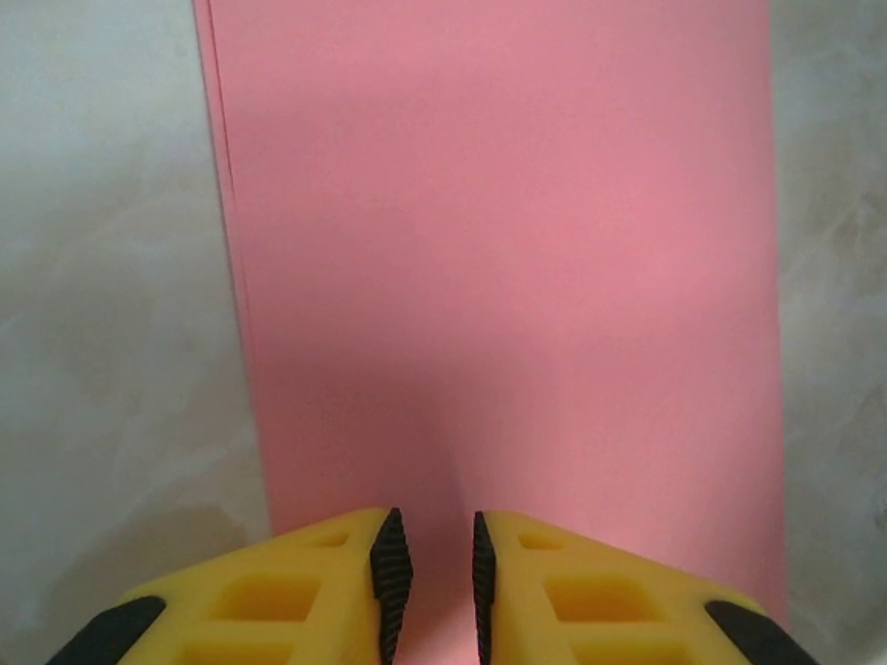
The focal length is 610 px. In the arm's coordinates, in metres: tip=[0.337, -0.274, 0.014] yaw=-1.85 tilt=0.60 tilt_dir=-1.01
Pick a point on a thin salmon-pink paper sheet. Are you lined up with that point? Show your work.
Thin salmon-pink paper sheet: at (494, 150)
Spot straight below the gripper: (426, 533)
Error right in the picture ≈ 0.011 m
Error up in the picture ≈ 0.060 m
Picture right, in the arm's axes = (cos(yaw), sin(yaw)) = (cos(-1.85), sin(-1.85)) = (-0.276, -0.961)
Picture up, in the arm's axes = (-sin(yaw), cos(yaw)) = (0.961, -0.276)
Move = error right · picture right + error up · picture up = 0.011 · (-0.276, -0.961) + 0.060 · (0.961, -0.276) = (0.055, -0.027) m
New position = tip + move = (0.337, -0.274) + (0.055, -0.027) = (0.392, -0.301) m
Distance to move = √(0.055² + (-0.027)²) = 0.061 m
Lined up (within 0.02 m)? 0.061 ≥ 0.02, so no
